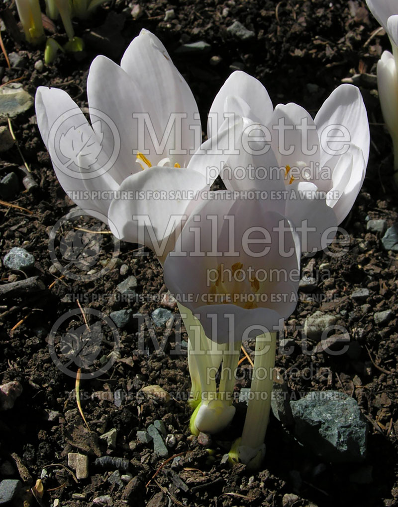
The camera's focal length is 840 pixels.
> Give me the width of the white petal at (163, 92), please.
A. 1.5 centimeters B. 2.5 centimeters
B
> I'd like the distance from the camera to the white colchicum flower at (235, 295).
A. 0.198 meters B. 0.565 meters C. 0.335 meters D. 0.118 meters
C
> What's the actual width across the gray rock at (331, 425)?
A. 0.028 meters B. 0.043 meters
A
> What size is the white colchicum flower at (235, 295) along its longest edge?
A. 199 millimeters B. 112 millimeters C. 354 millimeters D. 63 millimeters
B
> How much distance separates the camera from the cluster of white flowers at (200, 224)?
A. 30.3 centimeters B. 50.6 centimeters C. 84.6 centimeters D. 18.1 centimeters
A
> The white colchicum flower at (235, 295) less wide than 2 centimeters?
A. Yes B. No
B
